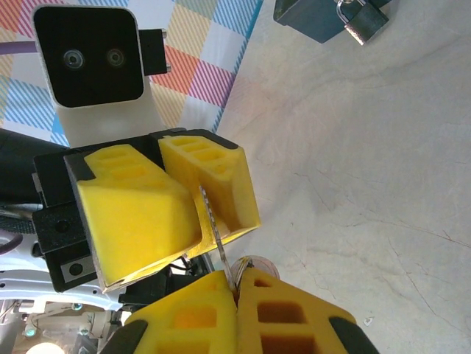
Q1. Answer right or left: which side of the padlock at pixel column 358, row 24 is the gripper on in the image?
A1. left

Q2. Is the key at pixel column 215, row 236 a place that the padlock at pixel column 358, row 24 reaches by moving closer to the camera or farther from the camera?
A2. closer

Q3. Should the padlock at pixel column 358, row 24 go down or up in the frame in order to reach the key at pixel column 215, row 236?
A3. down

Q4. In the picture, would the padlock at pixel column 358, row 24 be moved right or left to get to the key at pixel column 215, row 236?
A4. left

